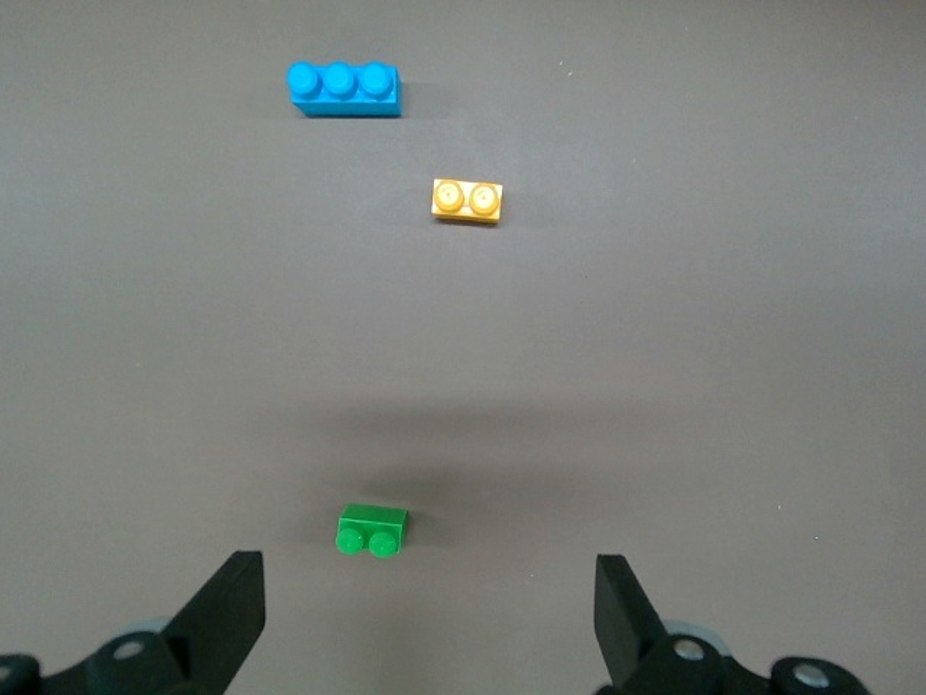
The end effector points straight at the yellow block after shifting 1.0 centimeters right and 17.0 centimeters up.
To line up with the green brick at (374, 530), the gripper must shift left.
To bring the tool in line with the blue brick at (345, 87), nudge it left.
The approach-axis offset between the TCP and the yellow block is 35.0 centimeters.
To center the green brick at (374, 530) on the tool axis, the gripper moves 8.1 centimeters left and 14.3 centimeters down.
